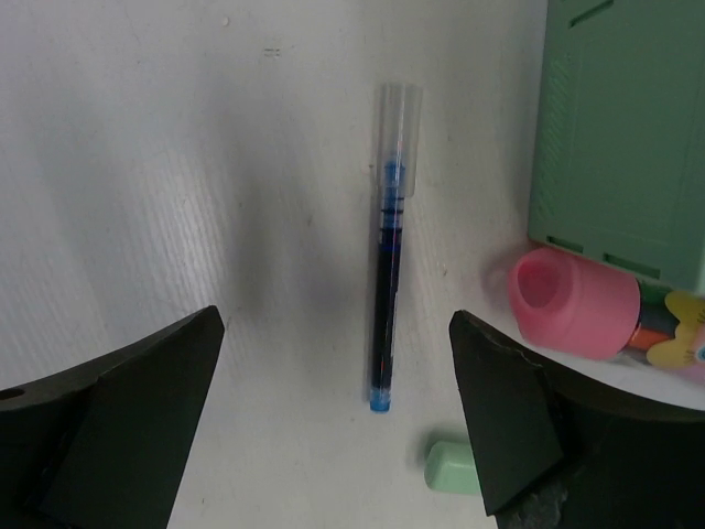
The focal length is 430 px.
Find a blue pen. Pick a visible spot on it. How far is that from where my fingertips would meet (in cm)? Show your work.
Where the fingertips would meet: pixel (334, 319), depth ≈ 14.9 cm
Blue pen: pixel (400, 101), depth ≈ 17.3 cm
Forward = object depth - fingertip depth = 17.3 - 14.9 = 2.4 cm
Right of the fingertips ≈ 2.5 cm
Down from the fingertips ≈ -8.5 cm
Distance = sqrt(forward^2 + right^2 + down^2) = sqrt(2.4^2 + 2.5^2 + (-8.5)^2) = 9.2 cm
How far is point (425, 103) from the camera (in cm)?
17.4
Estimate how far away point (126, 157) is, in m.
0.169
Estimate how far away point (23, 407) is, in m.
0.064
